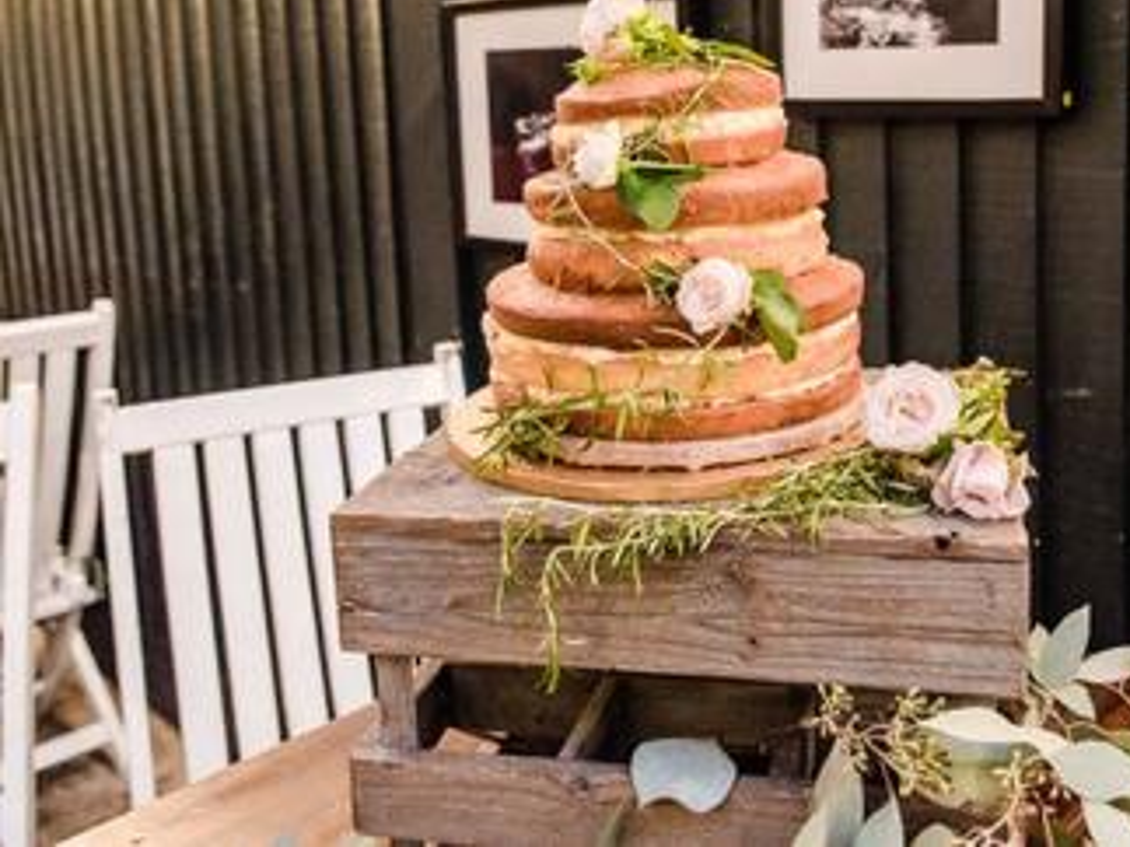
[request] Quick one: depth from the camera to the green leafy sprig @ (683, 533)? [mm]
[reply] About 1387 millimetres.
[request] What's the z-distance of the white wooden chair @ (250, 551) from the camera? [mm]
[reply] About 2294 millimetres.
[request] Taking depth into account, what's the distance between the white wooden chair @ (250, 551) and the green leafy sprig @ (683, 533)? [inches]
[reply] About 41.6 inches.
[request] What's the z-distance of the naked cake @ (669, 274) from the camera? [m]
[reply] About 1.433 metres.
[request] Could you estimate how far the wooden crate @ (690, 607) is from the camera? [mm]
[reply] About 1411 millimetres.
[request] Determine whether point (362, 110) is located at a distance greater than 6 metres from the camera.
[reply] No.
